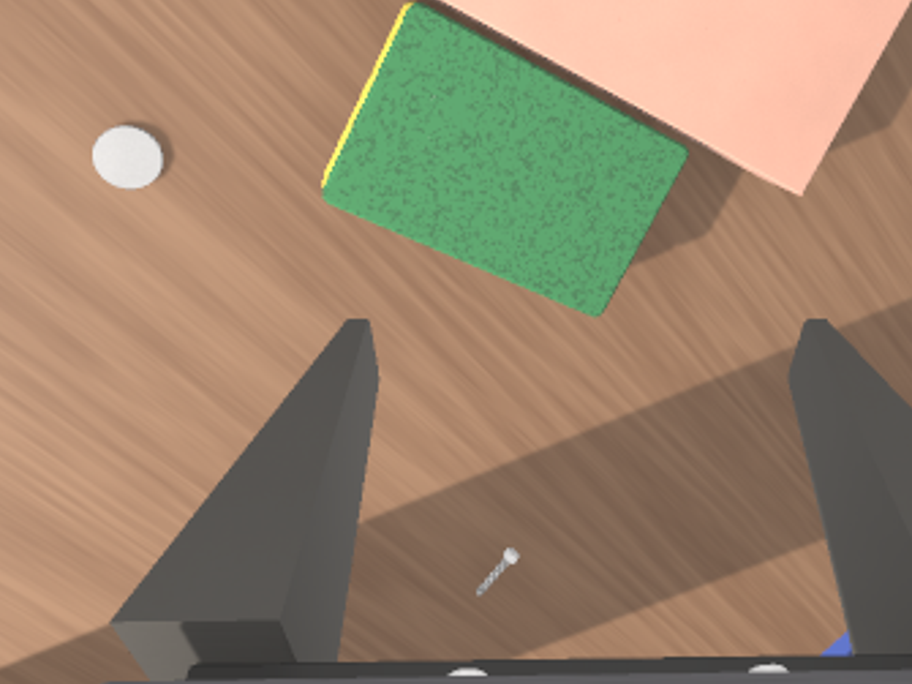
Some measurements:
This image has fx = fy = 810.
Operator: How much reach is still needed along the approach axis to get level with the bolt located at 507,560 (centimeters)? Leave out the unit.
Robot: 5.9
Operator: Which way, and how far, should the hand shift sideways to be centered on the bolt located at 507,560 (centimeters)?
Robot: 2.4 to the left
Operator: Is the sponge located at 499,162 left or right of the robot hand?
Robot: left
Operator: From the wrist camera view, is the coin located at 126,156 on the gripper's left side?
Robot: yes
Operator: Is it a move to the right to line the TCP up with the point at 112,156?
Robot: no
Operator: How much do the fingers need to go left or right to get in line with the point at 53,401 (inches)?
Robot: 6.4 to the left
